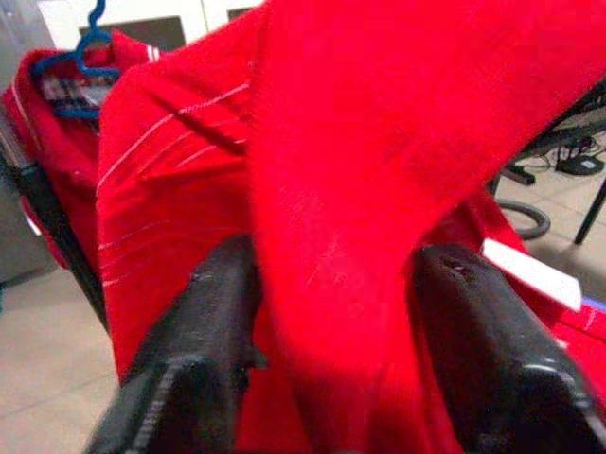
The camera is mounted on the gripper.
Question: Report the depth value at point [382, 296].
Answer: about 8.3 centimeters

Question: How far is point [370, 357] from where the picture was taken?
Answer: about 7.7 centimeters

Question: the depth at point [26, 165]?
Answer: about 38.2 centimeters

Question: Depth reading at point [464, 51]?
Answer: about 8.0 centimeters

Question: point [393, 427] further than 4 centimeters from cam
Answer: yes

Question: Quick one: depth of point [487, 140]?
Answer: about 8.1 centimeters

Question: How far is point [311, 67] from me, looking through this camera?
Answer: about 7.7 centimeters

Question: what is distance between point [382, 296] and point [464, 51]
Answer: about 5.5 centimeters

